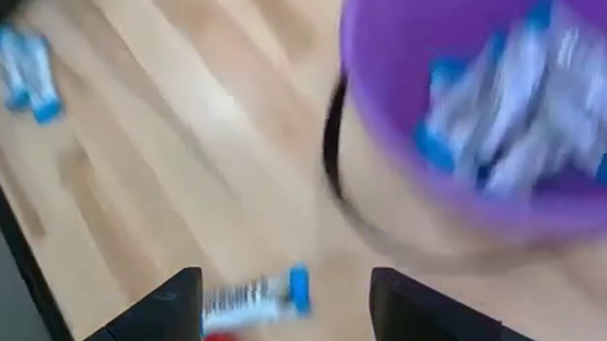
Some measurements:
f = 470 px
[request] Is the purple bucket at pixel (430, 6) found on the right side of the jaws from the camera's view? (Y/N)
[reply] Y
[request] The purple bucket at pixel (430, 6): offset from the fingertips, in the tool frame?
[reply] right by 3.6 inches, then up by 2.9 inches, then forward by 7.7 inches
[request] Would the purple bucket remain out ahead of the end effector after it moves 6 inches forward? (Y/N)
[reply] Y
